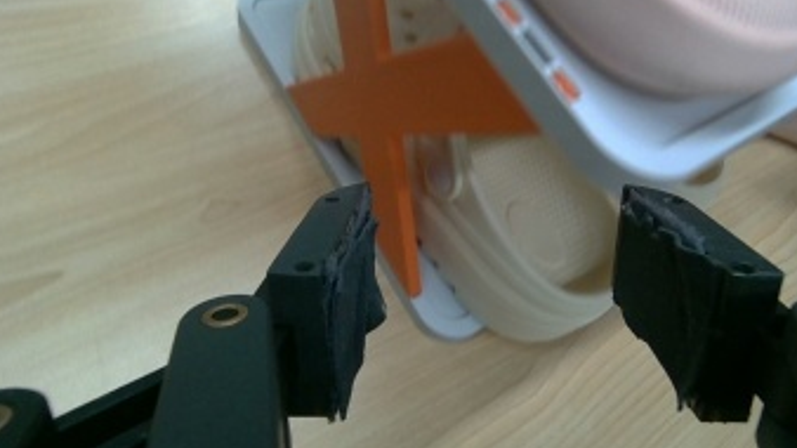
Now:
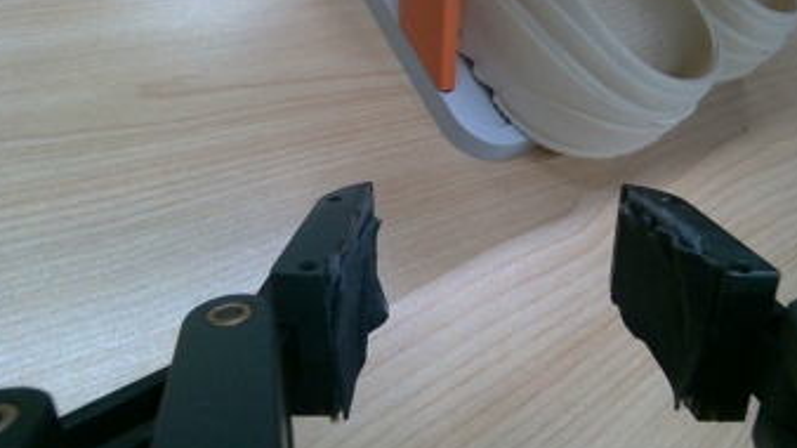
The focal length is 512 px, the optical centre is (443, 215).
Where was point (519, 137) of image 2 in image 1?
[478, 325]
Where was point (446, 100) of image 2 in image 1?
[414, 302]
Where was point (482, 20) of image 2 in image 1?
[438, 240]
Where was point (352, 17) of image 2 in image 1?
hidden
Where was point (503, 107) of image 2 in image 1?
[463, 301]
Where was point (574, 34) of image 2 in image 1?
[503, 268]
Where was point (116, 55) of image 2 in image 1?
[164, 312]
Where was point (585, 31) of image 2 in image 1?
[512, 267]
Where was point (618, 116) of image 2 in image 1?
[547, 322]
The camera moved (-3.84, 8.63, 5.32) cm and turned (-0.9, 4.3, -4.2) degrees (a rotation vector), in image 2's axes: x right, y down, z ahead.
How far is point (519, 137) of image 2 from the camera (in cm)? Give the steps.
Match in image 1: (478, 325)
Lens distortion: small
Without the rotation = (478, 325) rotated by (0.9, -4.3, 4.2) degrees = (432, 317)
Disparity in y = 317 - 137 = 180 px
Pixels from centre = 317 - 215 = 102 px
Depth = (focal length × move down - pixels from centre × move ahead) / disparity = (512 × 8.63 - 102 × 5.32) / 180 = (4418.56 - 542.64) / 180 = 3875.92 / 180 = 21.5 cm
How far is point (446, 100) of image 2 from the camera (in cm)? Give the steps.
Match in image 1: (414, 302)
Lens distortion: small
Without the rotation = (414, 302) rotated by (0.9, -4.3, 4.2) degrees = (369, 291)
Disparity in y = 291 - 100 = 191 px
Pixels from centre = 291 - 215 = 76 px
Depth = (focal length × move down - pixels from centre × move ahead) / disparity = (512 × 8.63 - 76 × 5.32) / 191 = (4418.56 - 404.32) / 191 = 4014.24 / 191 = 21.0 cm
